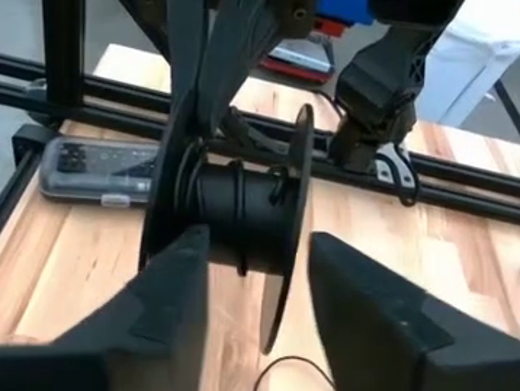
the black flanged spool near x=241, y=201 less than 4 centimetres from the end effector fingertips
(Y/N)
Y
